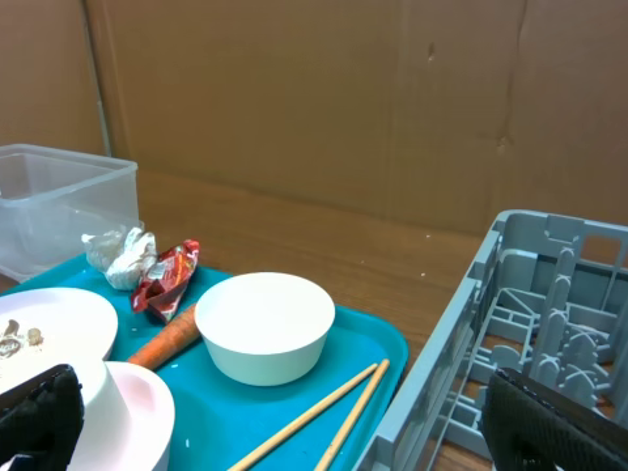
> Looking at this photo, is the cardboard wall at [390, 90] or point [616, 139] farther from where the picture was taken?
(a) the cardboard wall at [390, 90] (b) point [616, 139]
a
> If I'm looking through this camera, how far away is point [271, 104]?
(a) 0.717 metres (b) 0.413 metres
a
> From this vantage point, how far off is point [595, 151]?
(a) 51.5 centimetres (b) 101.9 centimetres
a
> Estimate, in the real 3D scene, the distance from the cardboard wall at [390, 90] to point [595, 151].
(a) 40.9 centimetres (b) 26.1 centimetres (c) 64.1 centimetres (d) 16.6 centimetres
b
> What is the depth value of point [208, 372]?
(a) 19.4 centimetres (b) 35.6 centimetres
b
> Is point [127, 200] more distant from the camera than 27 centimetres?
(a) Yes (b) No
a
